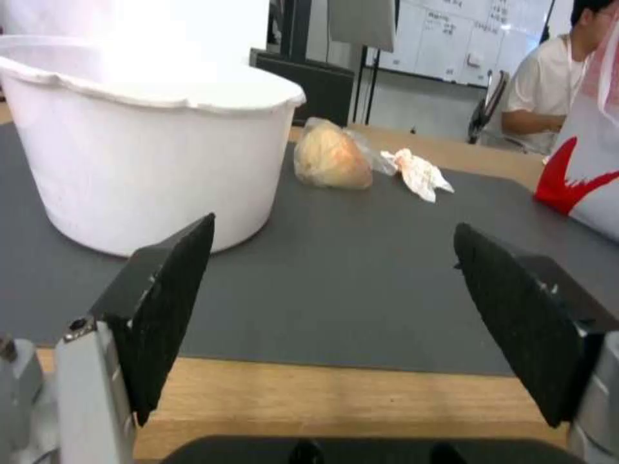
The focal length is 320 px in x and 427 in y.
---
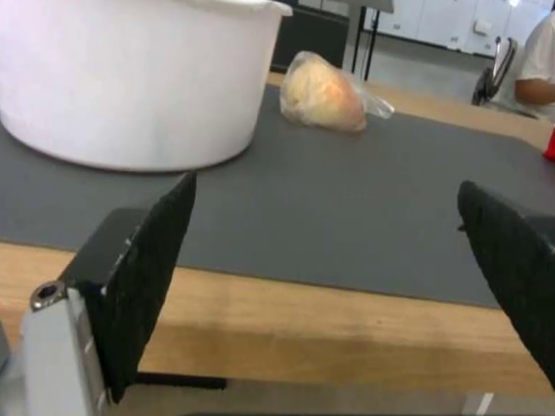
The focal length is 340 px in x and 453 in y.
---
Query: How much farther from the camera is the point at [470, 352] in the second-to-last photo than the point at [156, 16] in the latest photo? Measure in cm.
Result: 2.8 centimetres
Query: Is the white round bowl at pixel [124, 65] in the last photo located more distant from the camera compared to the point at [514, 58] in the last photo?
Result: no
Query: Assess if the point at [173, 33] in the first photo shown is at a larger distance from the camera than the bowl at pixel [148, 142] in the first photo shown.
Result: yes
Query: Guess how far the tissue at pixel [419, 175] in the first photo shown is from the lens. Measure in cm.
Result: 43.2 centimetres
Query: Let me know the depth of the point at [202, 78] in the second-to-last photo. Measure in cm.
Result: 33.9 centimetres
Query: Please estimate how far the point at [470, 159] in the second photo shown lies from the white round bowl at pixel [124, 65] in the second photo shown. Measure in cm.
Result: 37.9 centimetres
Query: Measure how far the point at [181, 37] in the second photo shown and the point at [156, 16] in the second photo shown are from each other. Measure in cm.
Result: 1.5 centimetres
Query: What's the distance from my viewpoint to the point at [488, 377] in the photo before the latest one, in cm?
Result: 19.7 centimetres
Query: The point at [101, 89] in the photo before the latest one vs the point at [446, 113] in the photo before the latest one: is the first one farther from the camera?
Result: no
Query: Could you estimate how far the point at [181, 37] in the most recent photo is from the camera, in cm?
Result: 19.3 centimetres
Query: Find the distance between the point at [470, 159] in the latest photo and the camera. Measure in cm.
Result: 39.6 centimetres
